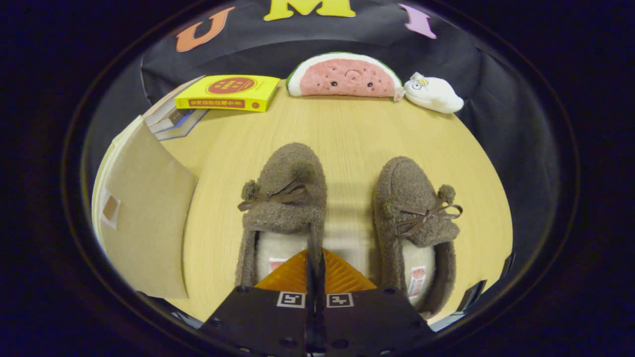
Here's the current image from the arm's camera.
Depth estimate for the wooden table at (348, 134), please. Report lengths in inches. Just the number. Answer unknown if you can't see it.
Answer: 10.7
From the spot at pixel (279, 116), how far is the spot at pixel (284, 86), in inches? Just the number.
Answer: 8.0
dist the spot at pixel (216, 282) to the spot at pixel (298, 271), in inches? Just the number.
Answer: 5.7
